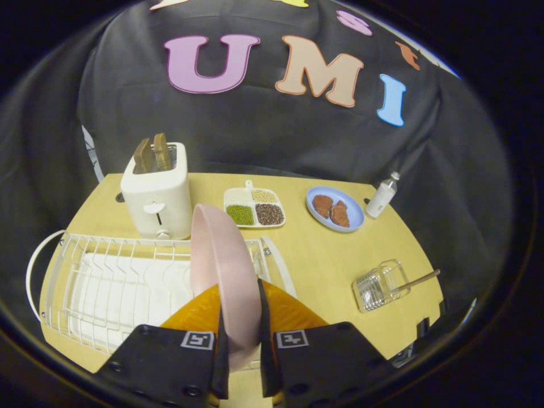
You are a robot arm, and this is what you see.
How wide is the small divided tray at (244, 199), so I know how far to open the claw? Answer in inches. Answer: about 7 in
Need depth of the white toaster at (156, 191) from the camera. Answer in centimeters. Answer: about 29 cm
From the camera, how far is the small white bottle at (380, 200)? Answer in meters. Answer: about 0.52 m
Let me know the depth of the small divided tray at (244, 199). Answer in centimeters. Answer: about 55 cm
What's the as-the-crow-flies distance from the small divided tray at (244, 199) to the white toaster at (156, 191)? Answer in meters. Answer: about 0.30 m
